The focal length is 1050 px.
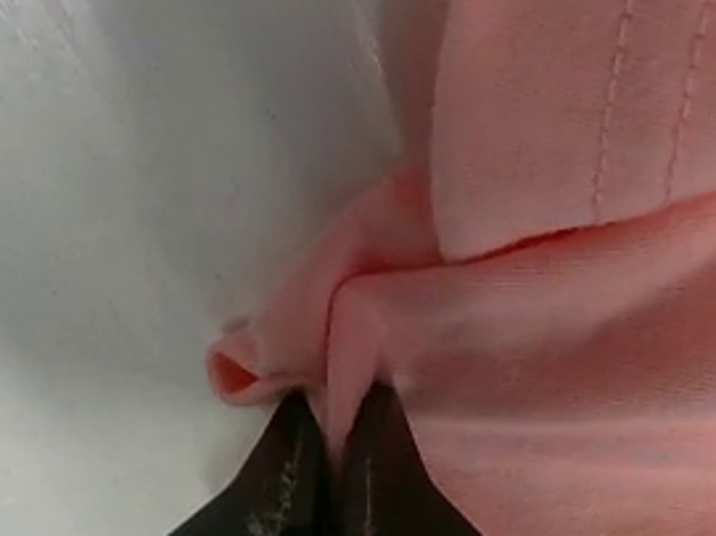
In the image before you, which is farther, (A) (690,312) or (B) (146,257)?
(B) (146,257)

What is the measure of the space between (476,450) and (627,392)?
2.3cm

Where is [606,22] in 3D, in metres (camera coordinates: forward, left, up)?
(0.089, -0.021, 0.021)

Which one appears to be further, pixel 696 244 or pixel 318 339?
pixel 318 339

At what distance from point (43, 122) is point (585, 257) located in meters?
0.060

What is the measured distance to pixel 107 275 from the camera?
0.130m

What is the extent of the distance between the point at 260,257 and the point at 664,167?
5.5 centimetres

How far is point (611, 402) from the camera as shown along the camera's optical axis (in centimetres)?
11.4

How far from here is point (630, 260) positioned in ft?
0.346

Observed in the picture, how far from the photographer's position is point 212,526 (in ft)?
0.314

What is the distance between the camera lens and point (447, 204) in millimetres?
103

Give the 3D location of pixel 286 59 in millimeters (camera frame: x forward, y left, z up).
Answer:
(112, 8, 22)

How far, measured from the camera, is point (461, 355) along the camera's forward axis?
0.118 m

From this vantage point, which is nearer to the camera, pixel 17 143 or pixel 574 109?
pixel 574 109

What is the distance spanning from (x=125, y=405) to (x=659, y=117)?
86 millimetres

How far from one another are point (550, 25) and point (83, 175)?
2.24 inches

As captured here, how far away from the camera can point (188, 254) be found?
0.128 metres

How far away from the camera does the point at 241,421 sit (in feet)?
0.486

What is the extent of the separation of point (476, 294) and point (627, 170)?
25mm

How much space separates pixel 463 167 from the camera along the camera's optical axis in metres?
0.100

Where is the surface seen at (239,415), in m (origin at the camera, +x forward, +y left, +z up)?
(0.148, 0.017, -0.021)
